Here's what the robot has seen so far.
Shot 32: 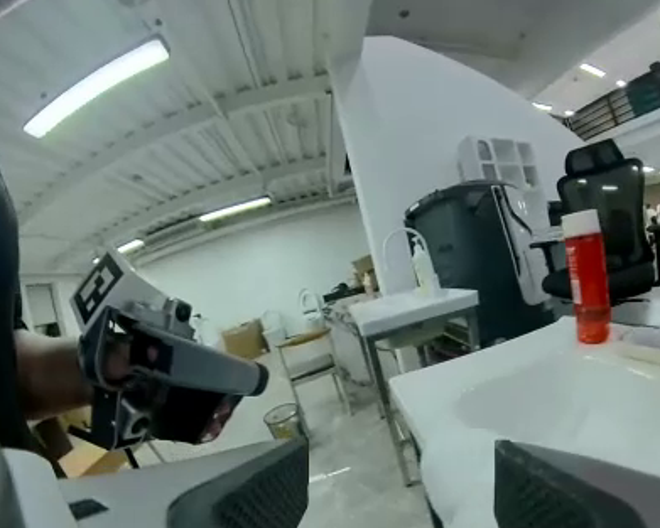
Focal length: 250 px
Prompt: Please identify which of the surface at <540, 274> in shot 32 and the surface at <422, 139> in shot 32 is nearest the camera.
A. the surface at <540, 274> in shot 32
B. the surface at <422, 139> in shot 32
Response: A

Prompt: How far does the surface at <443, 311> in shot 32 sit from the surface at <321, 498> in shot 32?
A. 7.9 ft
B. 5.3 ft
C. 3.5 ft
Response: C

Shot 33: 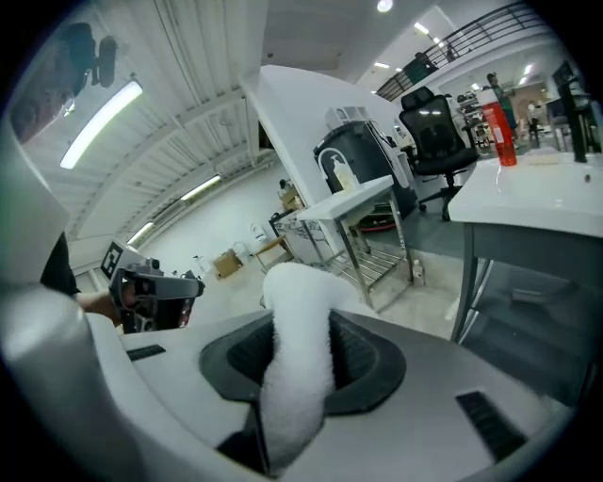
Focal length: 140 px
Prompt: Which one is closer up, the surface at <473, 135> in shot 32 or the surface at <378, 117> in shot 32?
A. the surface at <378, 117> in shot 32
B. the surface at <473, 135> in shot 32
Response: A

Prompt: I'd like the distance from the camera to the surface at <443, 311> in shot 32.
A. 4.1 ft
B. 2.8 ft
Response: B

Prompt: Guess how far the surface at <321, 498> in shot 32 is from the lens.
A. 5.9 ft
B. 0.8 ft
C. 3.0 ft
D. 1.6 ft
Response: C

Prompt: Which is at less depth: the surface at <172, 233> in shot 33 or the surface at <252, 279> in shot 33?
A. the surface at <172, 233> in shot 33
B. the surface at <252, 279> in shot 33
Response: B

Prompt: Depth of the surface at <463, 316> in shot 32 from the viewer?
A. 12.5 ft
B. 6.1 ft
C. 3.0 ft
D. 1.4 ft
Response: C

